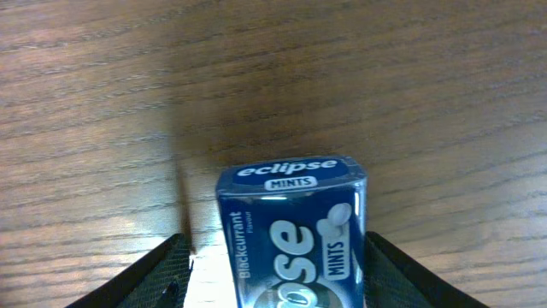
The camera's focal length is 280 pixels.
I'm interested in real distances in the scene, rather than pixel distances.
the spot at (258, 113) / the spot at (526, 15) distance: 81 millimetres
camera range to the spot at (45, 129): 88 millimetres
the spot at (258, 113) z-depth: 86 millimetres
